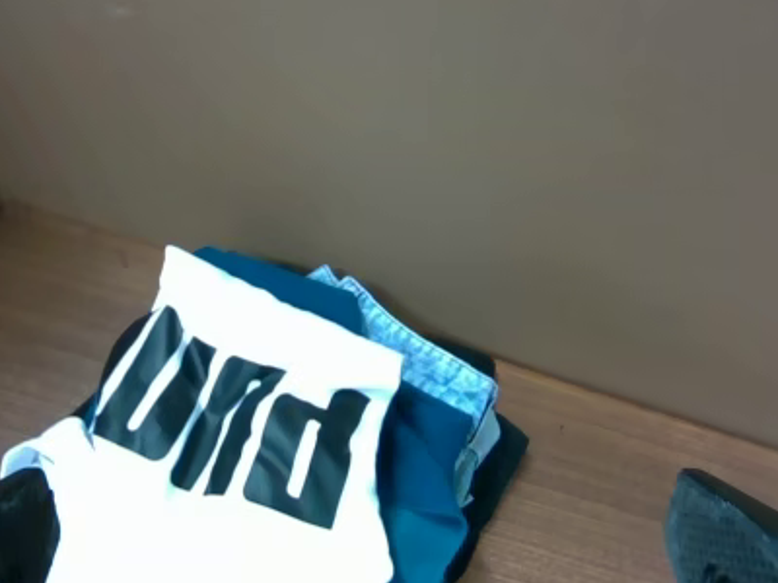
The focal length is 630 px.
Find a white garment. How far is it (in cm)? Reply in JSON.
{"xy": [174, 556], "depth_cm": 31.4}
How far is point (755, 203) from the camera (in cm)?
36.7
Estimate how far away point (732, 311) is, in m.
0.43
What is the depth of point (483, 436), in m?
0.44
